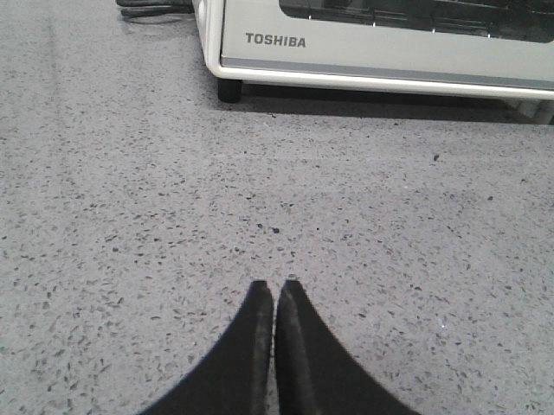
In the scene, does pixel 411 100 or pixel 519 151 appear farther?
pixel 411 100

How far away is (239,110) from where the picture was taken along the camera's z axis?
1.012 ft

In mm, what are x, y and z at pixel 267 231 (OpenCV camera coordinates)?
(-5, 20, 207)

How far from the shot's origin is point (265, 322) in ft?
0.289

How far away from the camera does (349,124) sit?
0.308 metres

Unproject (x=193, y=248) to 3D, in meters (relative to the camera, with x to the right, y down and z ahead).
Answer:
(-0.038, 0.026, 0.193)

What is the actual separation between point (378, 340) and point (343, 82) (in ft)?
0.619

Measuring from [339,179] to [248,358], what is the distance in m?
0.183

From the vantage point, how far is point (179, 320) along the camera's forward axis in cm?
16.2

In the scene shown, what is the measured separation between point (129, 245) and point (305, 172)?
0.108 meters

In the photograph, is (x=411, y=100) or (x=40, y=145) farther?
(x=411, y=100)

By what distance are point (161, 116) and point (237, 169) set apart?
0.260 feet

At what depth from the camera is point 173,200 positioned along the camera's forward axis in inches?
8.62

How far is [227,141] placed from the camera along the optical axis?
0.272m

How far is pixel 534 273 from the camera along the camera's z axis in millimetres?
205

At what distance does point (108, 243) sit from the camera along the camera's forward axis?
0.190 m

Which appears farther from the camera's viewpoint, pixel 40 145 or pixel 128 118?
pixel 128 118

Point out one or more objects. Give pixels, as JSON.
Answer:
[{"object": "dark cable", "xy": [157, 8]}]
